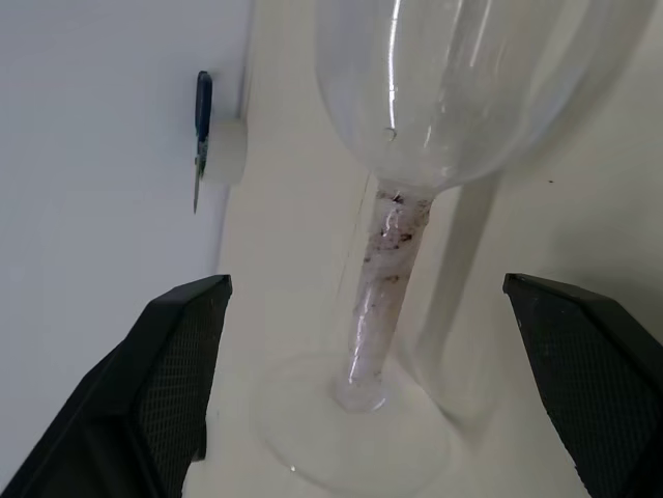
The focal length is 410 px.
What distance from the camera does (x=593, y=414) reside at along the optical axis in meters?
0.070

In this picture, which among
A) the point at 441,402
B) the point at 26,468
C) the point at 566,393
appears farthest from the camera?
the point at 441,402

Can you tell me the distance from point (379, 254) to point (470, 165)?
0.034 meters

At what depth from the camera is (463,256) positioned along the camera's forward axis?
0.140m

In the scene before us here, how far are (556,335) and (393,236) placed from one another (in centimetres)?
4.7

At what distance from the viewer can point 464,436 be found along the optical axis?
13.6cm

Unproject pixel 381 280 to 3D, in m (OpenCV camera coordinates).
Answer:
(0.016, 0.009, 0.118)

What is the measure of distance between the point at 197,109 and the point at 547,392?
45.2 centimetres

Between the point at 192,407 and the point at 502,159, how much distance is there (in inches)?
3.59

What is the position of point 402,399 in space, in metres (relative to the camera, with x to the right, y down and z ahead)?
(0.029, 0.057, 0.154)

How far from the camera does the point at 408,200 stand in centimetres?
10.8

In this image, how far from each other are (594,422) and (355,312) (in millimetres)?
71

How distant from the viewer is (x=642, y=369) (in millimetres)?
61

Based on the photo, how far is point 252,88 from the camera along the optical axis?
0.488 metres

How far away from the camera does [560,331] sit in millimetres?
80

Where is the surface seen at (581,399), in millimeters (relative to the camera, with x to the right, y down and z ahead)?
(46, 27, 73)

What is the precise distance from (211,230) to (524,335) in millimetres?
563

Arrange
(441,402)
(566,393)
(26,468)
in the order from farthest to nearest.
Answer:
(441,402)
(566,393)
(26,468)

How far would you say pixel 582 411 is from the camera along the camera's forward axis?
7.3cm

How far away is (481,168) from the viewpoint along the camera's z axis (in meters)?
0.106

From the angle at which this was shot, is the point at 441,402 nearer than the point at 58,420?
No

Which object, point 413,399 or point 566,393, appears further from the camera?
point 413,399

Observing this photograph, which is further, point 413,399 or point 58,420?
point 413,399
